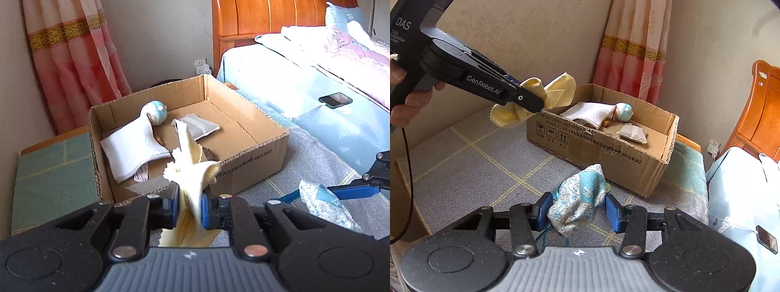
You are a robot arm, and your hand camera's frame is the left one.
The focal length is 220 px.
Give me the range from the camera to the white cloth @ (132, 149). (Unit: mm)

approx. 337 millimeters

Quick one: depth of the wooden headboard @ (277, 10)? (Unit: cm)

approx. 118.3 centimeters

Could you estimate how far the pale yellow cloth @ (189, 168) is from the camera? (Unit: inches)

approx. 5.5 inches

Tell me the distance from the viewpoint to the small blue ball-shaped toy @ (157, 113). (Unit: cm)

approx. 39.6 centimeters

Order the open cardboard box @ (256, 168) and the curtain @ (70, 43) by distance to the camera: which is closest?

the open cardboard box

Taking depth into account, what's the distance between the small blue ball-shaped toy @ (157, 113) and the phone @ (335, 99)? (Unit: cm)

approx. 68.5 centimeters

